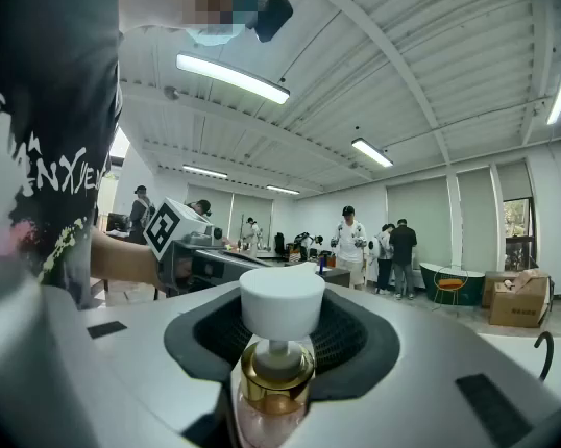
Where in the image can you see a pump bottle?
(278, 363)

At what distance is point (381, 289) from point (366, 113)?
132.43 inches

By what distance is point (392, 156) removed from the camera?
2.86 meters

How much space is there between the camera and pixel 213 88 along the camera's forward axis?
154.1 centimetres

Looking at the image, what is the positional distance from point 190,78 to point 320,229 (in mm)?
5321

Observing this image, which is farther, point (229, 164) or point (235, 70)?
point (229, 164)

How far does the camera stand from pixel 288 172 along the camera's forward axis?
4.48m

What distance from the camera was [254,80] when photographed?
1.16 m

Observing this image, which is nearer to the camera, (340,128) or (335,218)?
(340,128)

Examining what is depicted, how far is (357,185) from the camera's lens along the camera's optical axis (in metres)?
4.44

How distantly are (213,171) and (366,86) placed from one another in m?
3.92

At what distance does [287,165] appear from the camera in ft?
13.08

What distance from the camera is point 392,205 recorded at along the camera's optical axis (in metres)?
3.63

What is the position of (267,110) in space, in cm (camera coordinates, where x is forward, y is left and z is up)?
(199.7, 20.3, 168.5)

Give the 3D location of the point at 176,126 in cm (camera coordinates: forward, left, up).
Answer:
(236.4, 201.9, 183.0)

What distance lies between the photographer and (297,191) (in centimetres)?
523.7

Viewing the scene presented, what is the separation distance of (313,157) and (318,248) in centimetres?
326.8

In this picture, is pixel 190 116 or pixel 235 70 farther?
pixel 190 116
